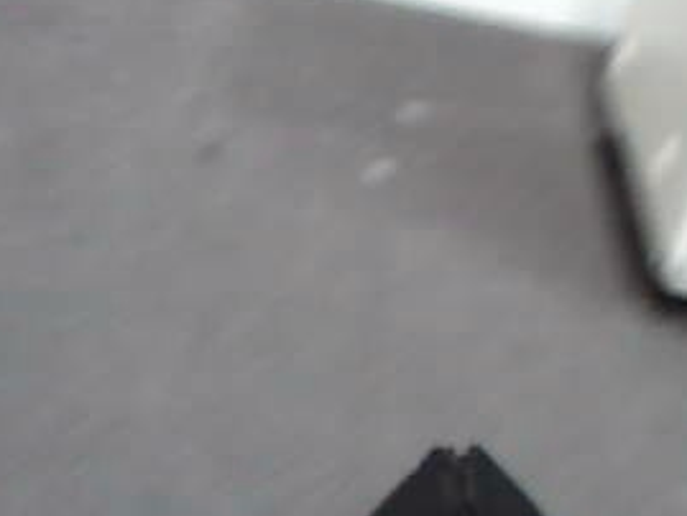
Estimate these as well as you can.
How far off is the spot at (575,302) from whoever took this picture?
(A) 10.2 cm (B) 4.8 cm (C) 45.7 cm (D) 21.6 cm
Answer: C
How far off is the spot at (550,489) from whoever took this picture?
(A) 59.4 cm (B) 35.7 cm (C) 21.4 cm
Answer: B
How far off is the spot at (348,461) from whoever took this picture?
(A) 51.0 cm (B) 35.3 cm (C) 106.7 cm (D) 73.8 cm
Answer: B
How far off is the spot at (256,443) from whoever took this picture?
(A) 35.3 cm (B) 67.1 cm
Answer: A
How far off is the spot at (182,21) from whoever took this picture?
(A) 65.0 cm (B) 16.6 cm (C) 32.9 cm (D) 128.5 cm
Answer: A
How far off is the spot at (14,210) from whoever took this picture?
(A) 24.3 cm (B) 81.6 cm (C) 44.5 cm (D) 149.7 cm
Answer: C
